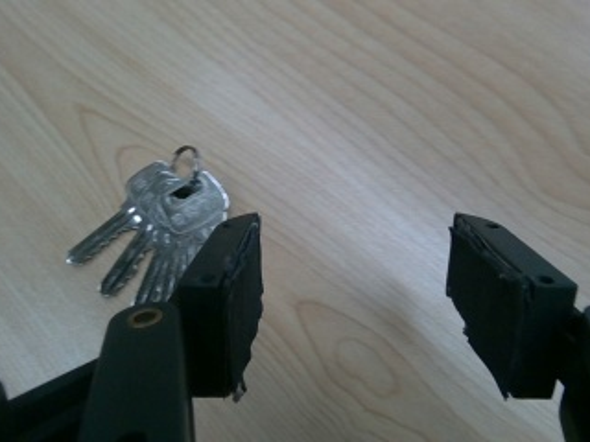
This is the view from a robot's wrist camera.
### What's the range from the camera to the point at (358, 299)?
14.6 centimetres

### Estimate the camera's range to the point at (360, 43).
17.6 centimetres

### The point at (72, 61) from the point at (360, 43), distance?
13.2 centimetres

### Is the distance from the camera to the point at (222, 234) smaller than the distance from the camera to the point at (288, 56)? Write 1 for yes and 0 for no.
1

